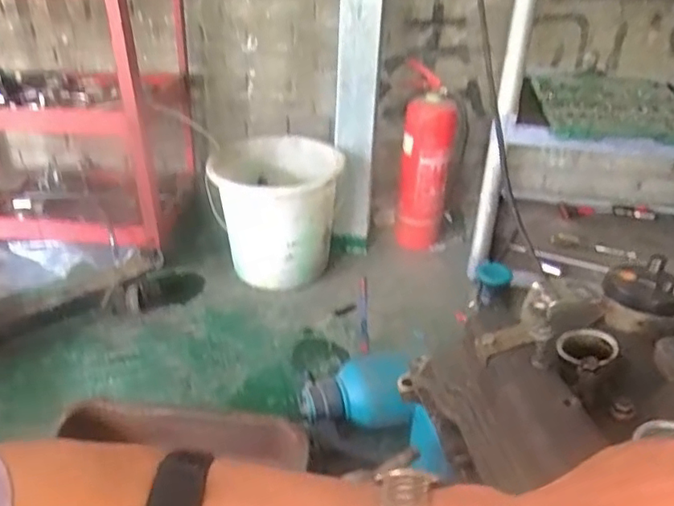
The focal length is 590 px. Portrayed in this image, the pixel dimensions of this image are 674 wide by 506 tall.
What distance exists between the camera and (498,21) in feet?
4.884

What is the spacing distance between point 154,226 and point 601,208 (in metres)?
1.121

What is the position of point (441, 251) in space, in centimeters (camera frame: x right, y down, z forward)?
(28.4, -0.3, 164.6)

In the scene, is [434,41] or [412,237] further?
[412,237]

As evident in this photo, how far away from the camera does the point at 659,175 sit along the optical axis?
1637 millimetres

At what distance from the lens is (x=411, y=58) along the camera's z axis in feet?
4.995

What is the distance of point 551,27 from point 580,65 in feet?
0.380

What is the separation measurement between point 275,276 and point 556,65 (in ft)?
2.842

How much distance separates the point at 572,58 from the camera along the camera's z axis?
152.8 cm

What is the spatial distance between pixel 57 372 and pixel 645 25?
161.6 centimetres

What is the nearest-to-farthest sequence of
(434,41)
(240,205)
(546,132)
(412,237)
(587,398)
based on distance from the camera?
(587,398), (546,132), (240,205), (434,41), (412,237)

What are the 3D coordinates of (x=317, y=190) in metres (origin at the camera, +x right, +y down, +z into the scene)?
(-0.045, -0.135, 1.278)

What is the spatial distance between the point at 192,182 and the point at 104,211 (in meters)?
0.241

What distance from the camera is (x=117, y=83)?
4.860ft

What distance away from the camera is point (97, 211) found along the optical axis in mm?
1452

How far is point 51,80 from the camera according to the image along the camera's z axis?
4.705 ft

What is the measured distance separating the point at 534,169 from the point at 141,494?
1.589 m

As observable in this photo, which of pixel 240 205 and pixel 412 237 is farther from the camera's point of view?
pixel 412 237

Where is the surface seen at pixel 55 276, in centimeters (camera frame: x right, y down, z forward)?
(-73.5, 6.1, 147.0)

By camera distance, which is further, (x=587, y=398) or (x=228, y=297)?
(x=228, y=297)

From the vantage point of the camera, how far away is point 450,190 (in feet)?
5.781

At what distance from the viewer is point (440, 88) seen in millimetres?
1438

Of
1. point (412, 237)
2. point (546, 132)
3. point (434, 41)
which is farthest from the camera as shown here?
point (412, 237)
